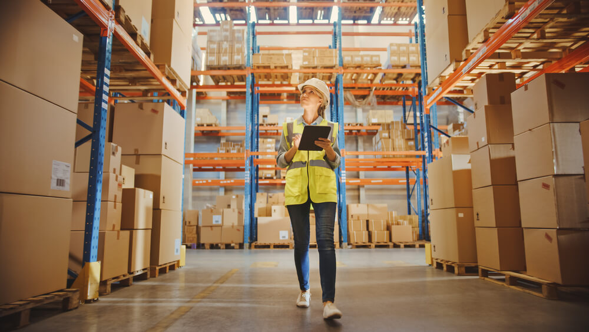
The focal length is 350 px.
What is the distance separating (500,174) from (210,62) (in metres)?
8.99

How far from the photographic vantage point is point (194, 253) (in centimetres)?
850

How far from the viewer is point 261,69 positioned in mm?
10836

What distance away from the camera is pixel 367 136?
14281mm

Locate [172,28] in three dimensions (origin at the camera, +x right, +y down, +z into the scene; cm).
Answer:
(-178, -202, 517)

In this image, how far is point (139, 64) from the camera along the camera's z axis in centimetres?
474

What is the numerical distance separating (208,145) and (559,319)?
13.0 metres

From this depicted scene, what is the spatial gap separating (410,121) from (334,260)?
42.6 feet

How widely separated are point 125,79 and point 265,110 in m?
7.33

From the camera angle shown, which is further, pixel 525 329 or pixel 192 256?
pixel 192 256

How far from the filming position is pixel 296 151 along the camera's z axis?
2.57 metres

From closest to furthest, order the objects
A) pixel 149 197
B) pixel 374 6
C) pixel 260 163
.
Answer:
pixel 149 197, pixel 260 163, pixel 374 6

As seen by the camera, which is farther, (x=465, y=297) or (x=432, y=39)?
(x=432, y=39)

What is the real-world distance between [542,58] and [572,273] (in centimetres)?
285

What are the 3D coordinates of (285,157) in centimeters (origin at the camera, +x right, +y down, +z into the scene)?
(-6, -6, 256)

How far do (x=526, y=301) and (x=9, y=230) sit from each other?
3918 millimetres

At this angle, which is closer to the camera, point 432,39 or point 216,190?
point 432,39

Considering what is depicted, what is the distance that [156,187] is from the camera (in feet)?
15.5

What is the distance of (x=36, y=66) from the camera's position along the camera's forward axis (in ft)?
8.33

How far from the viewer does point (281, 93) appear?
13836mm

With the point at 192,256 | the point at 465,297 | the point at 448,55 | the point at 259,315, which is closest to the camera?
the point at 259,315

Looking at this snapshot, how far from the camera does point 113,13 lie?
3594mm

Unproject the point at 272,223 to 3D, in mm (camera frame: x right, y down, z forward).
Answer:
(-616, 1595, 9836)
